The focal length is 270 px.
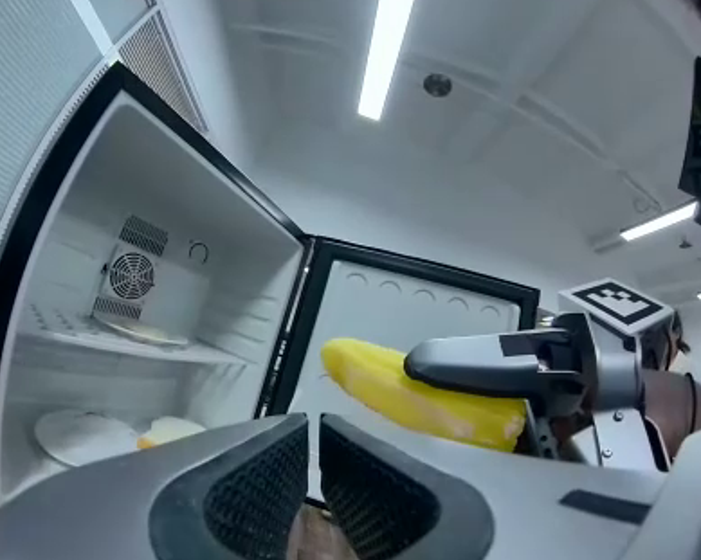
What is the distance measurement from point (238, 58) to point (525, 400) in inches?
114.04

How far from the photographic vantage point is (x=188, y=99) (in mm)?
1522

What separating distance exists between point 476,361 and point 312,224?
9.485ft

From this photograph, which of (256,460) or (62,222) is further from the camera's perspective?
(62,222)

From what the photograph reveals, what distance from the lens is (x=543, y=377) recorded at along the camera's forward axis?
0.446 ft

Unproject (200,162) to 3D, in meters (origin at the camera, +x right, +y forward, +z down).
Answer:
(-0.169, 0.268, -0.136)

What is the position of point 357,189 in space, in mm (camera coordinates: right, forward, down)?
(95, 3019, -1027)

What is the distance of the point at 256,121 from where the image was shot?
106.52 inches

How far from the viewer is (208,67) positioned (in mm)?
1570

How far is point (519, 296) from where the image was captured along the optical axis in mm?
445

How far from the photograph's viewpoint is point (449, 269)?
18.16 inches

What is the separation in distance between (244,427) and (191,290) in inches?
19.69

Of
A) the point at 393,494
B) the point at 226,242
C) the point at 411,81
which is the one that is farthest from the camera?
the point at 411,81

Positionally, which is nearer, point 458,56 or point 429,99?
point 458,56

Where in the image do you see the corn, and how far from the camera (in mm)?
(427, 389), 160 mm

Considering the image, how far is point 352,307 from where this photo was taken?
45.7 cm

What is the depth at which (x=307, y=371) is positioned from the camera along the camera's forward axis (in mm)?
426

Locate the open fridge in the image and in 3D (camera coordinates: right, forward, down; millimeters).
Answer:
(121, 339), at (-281, 264, 77)

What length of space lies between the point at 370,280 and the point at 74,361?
0.51 metres
